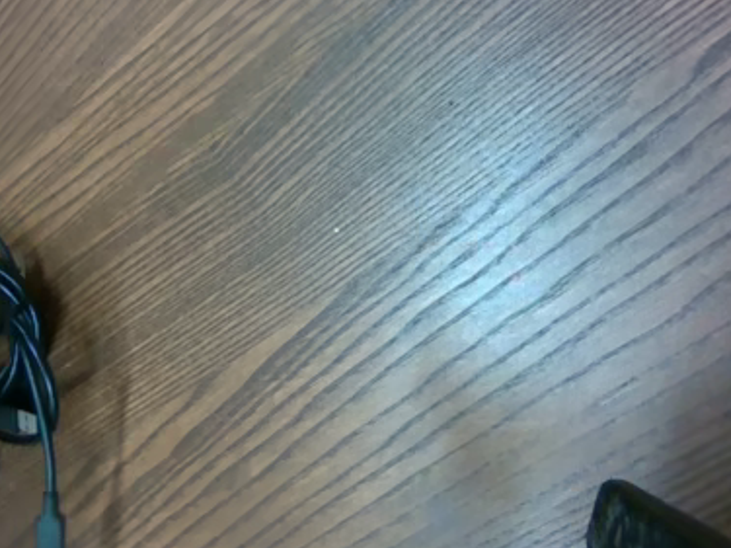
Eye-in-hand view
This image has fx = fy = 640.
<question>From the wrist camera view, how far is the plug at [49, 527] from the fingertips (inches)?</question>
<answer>9.6 inches</answer>
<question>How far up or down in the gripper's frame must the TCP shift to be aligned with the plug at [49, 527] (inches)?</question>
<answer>6.2 inches down</answer>
